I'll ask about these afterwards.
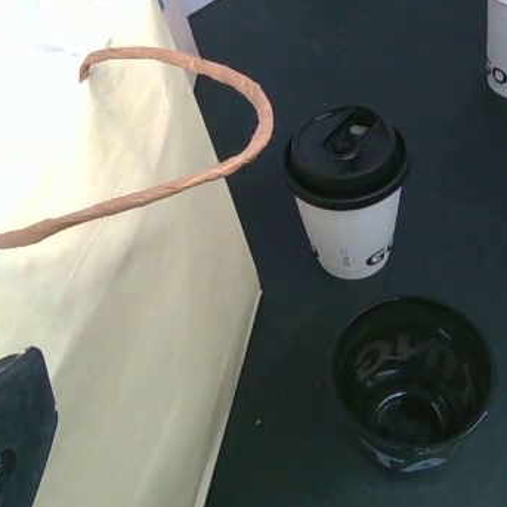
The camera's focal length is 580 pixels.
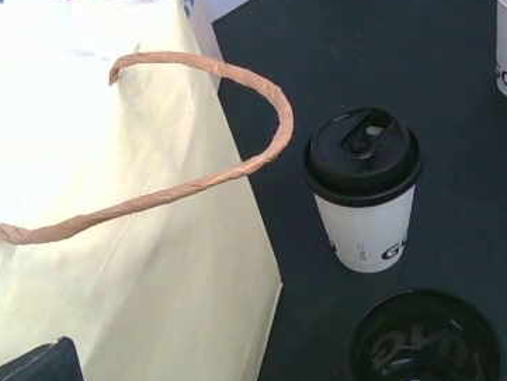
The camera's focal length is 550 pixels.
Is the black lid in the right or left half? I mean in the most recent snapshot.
right
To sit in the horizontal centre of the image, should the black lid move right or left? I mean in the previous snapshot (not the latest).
left
